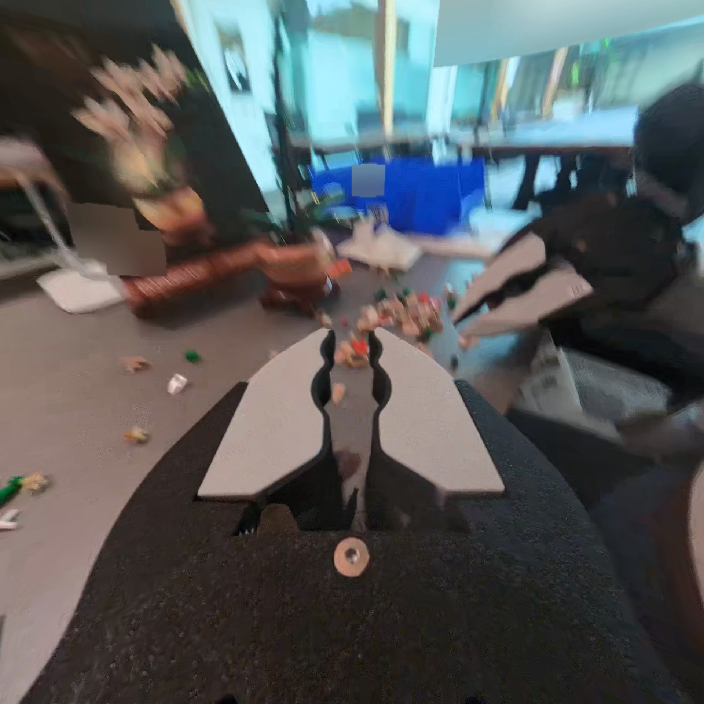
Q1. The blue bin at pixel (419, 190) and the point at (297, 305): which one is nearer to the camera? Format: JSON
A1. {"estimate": "point at (297, 305)"}

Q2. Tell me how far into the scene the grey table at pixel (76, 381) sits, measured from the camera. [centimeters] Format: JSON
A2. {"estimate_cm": 26}

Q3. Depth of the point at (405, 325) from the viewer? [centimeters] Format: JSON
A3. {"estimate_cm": 30}

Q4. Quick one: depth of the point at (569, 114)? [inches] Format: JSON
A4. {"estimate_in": 171}

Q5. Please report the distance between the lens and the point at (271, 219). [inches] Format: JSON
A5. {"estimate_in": 12}

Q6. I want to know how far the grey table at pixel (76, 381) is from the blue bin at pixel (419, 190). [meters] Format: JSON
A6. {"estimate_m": 0.51}

